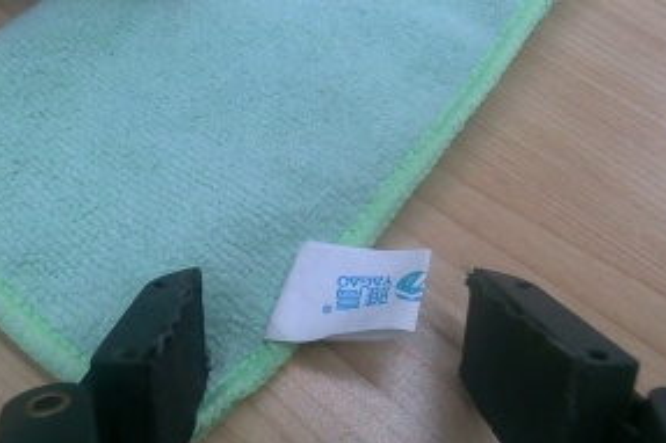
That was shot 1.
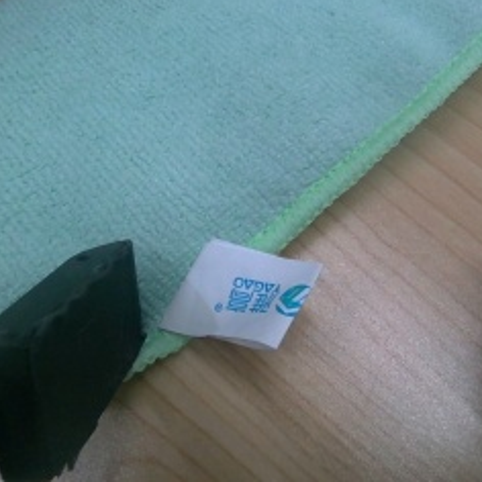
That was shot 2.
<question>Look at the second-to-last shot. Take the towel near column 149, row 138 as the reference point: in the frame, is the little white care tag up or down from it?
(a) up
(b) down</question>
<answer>(b)</answer>
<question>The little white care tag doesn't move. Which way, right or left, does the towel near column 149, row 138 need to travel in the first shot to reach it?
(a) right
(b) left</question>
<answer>(a)</answer>
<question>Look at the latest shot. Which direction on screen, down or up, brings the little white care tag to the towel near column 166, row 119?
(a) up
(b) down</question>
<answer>(a)</answer>
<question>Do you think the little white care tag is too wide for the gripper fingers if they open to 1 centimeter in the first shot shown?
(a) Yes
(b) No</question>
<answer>(a)</answer>
